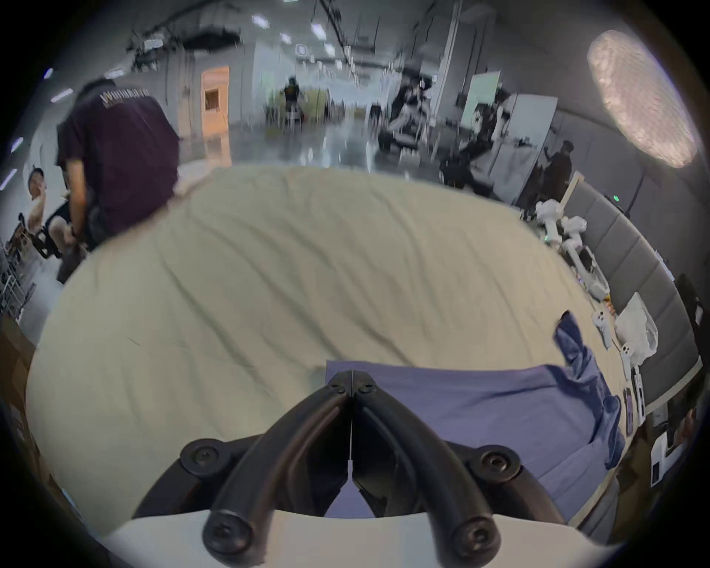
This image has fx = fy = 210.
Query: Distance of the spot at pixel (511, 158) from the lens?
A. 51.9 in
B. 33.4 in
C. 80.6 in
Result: C
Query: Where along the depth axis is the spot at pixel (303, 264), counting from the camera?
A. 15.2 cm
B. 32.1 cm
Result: B
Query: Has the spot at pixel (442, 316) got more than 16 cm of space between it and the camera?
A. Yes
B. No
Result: A
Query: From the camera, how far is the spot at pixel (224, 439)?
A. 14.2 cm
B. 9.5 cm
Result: A
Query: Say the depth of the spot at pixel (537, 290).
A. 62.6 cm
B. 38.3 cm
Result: B
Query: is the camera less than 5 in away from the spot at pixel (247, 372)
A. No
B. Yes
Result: A
